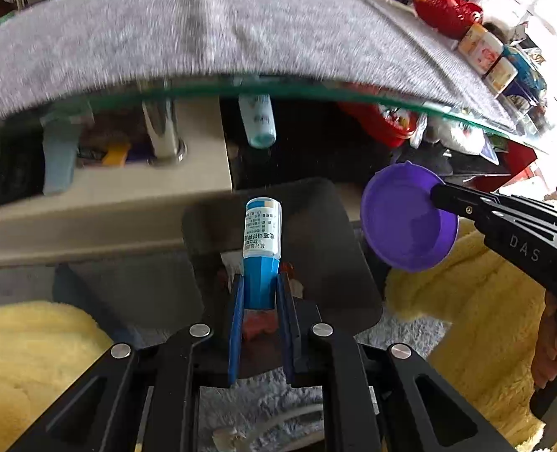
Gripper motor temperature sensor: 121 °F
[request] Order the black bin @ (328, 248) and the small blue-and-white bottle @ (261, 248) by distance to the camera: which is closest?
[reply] The small blue-and-white bottle is closest.
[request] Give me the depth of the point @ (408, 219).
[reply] It's about 17.2 cm away.
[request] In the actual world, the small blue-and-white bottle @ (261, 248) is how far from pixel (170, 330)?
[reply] Close to 37.9 cm.
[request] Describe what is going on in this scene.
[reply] A black gripper holds a small blue bottle with a white label above a dark bin on the floor. Another black gripper on the right holds a round purple object. A table covered with a grey cloth is at the top, and yellow fabric is visible on both sides.
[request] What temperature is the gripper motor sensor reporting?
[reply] The gripper motor sensor is reporting 121 °F.
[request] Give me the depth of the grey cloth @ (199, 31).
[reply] It's 15.6 cm away.
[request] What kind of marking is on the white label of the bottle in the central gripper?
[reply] Small printed text
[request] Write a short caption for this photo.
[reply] Two black grippers hold a small bottle and a round purple object beside a cloth-covered table.
